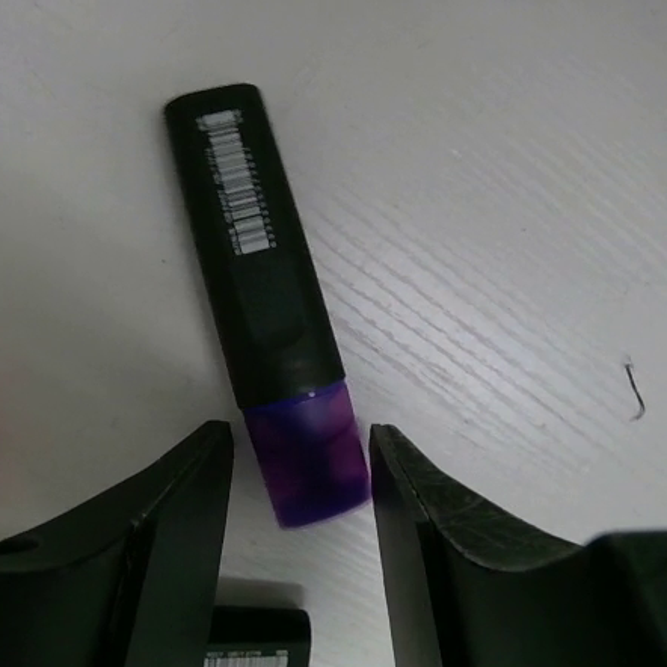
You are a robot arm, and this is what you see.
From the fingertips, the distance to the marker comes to 0.038 metres.
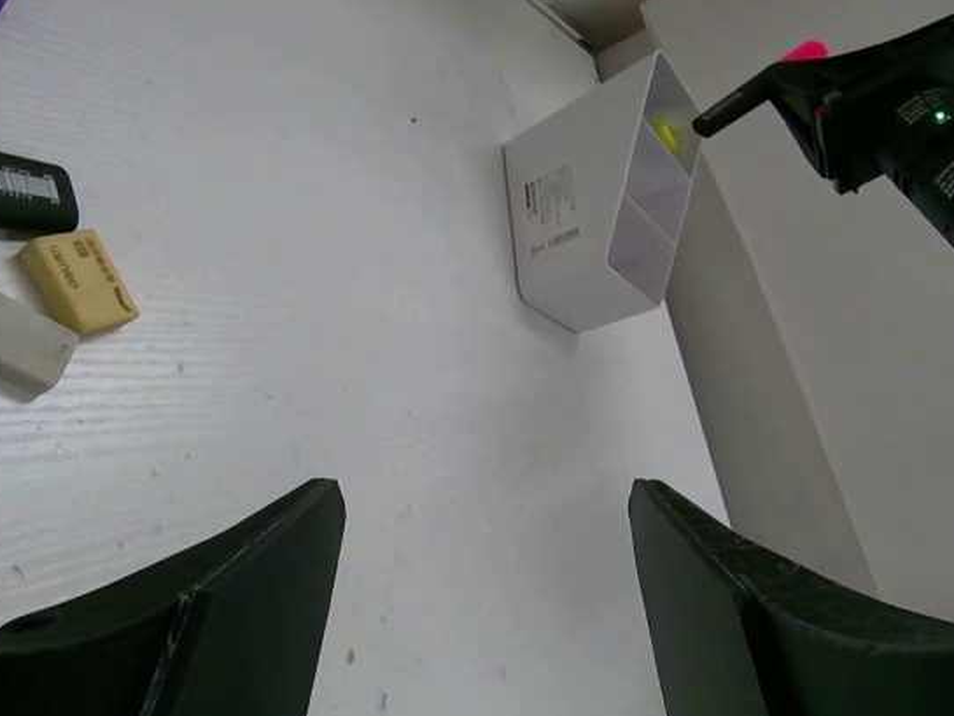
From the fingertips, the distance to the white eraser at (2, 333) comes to 0.159 metres.
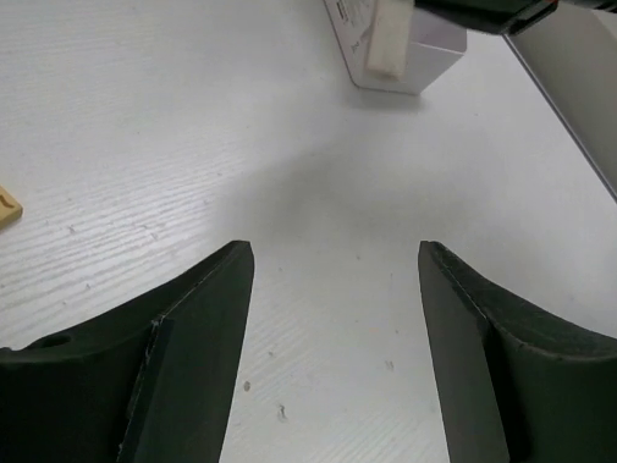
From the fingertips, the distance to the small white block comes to 0.155 metres.
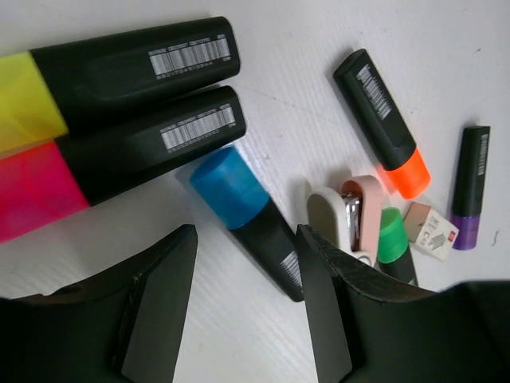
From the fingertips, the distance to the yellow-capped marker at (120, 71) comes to 0.084 metres.
